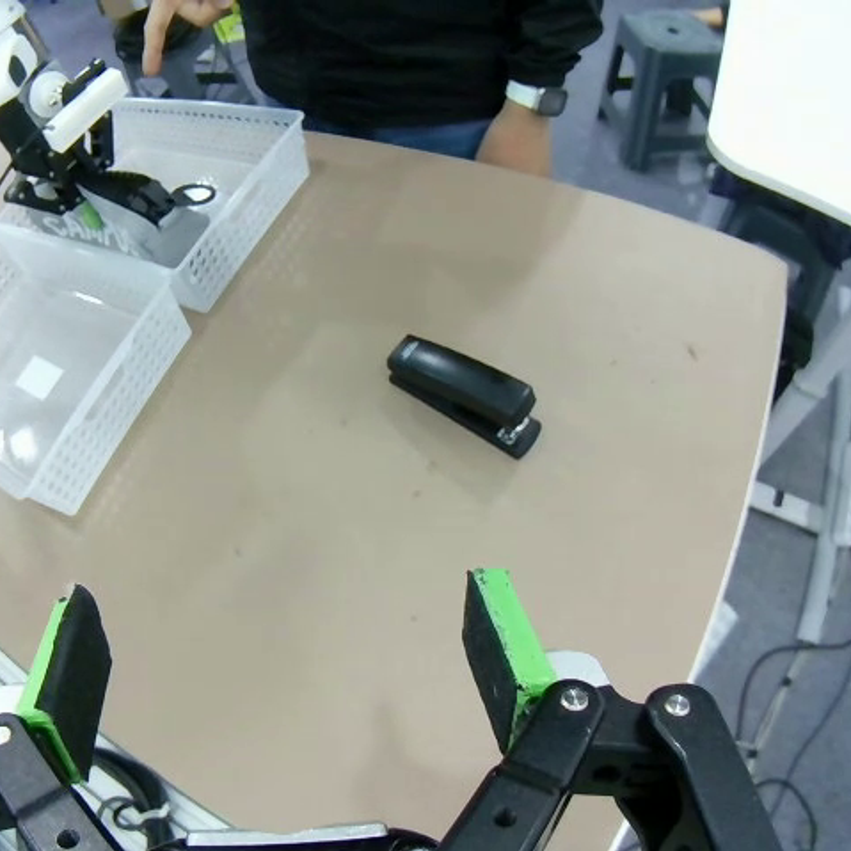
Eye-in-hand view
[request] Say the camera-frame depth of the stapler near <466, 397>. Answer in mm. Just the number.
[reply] 427
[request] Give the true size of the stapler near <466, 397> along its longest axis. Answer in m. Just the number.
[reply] 0.119
